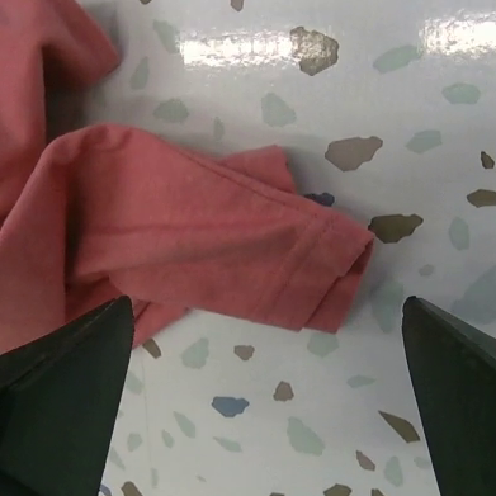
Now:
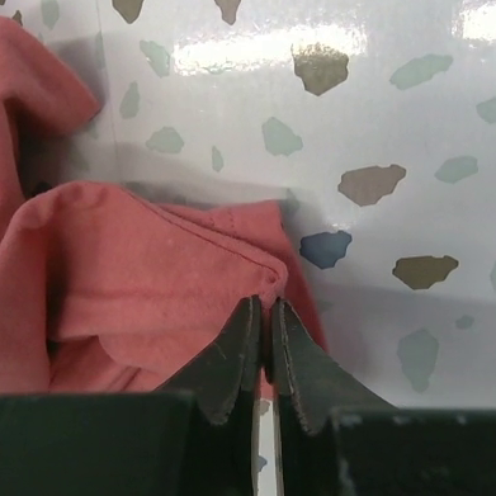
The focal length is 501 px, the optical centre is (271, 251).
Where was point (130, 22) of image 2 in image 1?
[145, 3]
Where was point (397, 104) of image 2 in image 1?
[378, 85]
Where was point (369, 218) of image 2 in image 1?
[350, 182]
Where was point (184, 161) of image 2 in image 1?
[188, 129]
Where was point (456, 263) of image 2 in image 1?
[421, 220]
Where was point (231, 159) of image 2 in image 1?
[232, 128]
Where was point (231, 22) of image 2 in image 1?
[238, 8]
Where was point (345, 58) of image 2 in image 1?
[336, 45]
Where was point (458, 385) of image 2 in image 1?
hidden
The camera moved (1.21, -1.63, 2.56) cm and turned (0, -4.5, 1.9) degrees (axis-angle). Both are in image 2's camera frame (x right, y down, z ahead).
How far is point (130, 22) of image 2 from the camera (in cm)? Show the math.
Match in image 1: (145, 3)
Lens distortion: small
Corrected for the turn = (145, 3) rotated by (0, 4.5, -1.9) degrees = (178, 11)
Parallax in x = 178 − 130 = 48 px
Pixels from centre = 178 − 271 = -93 px
Depth = (focal length × move right − pixels from centre × move ahead) / parallax = (501 × 1.21 − (-93) × 2.56) / 48 = (606.21 − (-238.08)) / 48 = 844.29 / 48 = 17.6 cm
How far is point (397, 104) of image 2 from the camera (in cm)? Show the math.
Match in image 1: (378, 85)
Lens distortion: small
Corrected for the turn = (378, 85) rotated by (0, 4.5, -1.9) degrees = (414, 78)
Parallax in y = 78 − 104 = -26 px
Pixels from centre = 78 − 251 = -173 px
Depth = (focal length × move down − pixels from centre × move ahead) / parallax = (501 × (-1.63) − (-173) × 2.56) / (-26) = (-816.63 − (-442.88)) / (-26) = -373.75 / (-26) = 14.4 cm
